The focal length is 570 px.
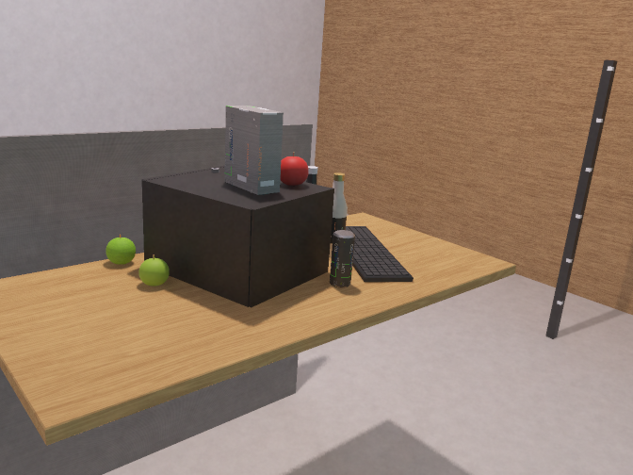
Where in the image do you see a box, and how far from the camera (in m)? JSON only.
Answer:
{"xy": [253, 148], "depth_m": 1.288}

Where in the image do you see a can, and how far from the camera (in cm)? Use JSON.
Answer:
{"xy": [342, 258], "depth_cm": 136.4}

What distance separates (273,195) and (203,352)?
1.370 feet

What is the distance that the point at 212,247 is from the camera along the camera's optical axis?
4.198 feet

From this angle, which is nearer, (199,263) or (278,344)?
(278,344)

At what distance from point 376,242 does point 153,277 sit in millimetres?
683

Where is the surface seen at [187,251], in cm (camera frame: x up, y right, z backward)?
(-3.2, -30.1, -133.1)

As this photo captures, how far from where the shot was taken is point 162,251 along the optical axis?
4.551 ft

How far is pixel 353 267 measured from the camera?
60.15 inches

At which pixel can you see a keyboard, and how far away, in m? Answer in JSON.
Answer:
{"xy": [375, 259], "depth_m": 1.560}

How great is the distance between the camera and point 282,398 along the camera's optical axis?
100.12 inches

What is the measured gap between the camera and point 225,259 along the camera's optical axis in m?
1.263

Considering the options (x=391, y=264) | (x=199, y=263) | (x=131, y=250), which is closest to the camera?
(x=199, y=263)

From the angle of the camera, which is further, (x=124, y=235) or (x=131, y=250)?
(x=124, y=235)

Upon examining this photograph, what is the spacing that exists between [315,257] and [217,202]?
0.307 meters

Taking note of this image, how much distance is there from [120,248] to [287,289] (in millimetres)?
433

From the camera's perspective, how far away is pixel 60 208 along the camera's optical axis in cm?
167.2

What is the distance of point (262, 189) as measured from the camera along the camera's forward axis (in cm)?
130.9

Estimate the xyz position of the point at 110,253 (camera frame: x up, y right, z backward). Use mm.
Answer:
(-39, -510, -1407)

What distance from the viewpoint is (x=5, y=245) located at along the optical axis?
159.8cm
